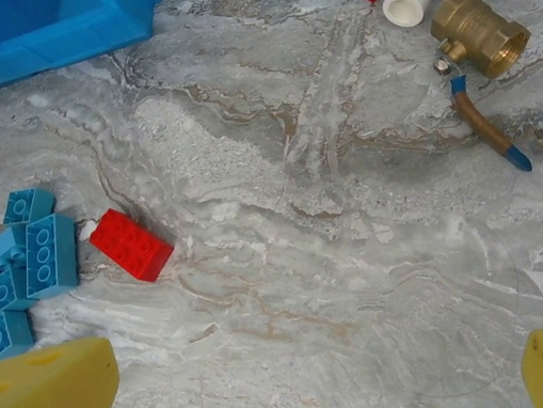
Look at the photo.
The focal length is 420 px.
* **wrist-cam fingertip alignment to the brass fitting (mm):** 103 to the right, then 54 up
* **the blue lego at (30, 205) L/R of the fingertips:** left
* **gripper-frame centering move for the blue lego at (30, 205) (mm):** 254 to the left, then 93 down
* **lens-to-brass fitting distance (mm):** 273
